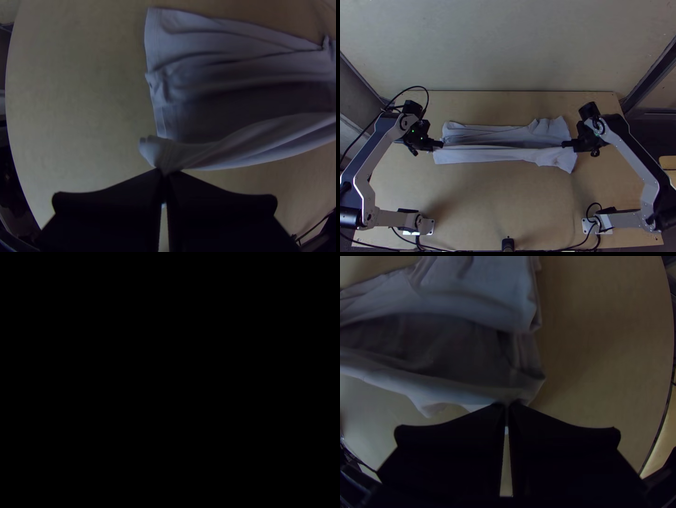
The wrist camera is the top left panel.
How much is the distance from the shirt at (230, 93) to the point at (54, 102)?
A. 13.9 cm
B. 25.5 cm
B. 25.5 cm

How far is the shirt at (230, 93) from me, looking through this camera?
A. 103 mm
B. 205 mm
B. 205 mm

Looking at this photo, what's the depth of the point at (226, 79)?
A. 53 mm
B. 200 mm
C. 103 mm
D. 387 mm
B. 200 mm

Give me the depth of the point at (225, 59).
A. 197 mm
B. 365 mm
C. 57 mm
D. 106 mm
A. 197 mm

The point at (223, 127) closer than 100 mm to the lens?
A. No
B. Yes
A. No

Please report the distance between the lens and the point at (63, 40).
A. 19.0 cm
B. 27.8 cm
A. 19.0 cm

